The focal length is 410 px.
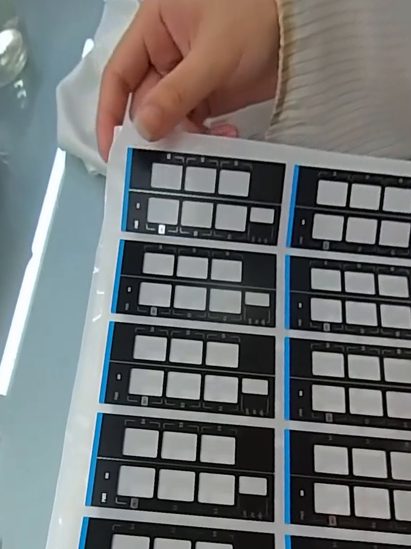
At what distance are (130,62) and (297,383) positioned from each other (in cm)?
19.9

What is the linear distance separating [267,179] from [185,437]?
6.10 inches

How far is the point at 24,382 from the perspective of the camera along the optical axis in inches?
13.18

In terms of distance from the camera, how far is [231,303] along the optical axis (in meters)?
0.240

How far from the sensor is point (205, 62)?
0.838 ft

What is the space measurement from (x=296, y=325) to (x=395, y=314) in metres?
0.058

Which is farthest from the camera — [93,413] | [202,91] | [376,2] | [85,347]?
[376,2]

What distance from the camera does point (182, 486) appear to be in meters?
0.179

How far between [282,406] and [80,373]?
0.110 meters

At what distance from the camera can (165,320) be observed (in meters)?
0.227

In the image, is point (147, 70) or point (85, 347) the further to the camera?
point (147, 70)

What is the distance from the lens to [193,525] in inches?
6.65

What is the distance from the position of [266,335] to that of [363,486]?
0.091 metres

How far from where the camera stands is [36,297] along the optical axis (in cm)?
35.7

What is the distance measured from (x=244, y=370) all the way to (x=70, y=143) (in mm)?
205

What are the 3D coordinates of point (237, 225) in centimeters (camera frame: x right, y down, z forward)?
(1.8, -2.3, 27.3)

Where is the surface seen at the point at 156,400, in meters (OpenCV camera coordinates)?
(-0.025, 0.066, 0.201)

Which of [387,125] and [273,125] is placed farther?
[387,125]

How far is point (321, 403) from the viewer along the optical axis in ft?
0.695

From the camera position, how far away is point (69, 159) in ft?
1.048

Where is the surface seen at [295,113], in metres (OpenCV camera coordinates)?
(0.049, -0.083, 0.282)

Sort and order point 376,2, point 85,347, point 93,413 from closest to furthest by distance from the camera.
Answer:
1. point 93,413
2. point 85,347
3. point 376,2

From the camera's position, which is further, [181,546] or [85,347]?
[85,347]
